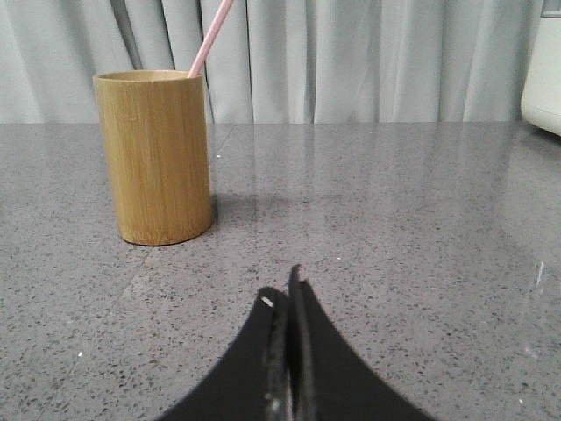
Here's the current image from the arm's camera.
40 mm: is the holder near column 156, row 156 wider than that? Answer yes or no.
yes
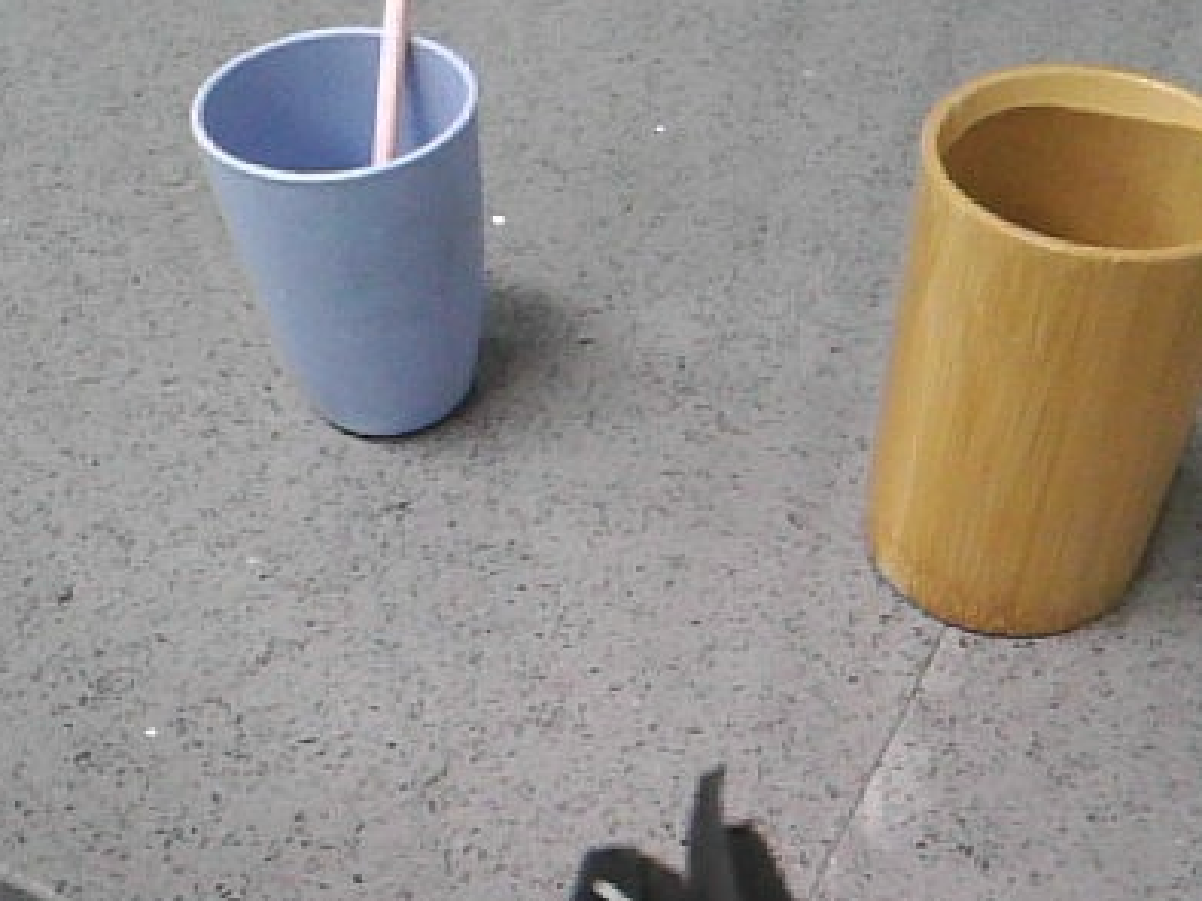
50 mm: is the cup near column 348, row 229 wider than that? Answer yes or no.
yes
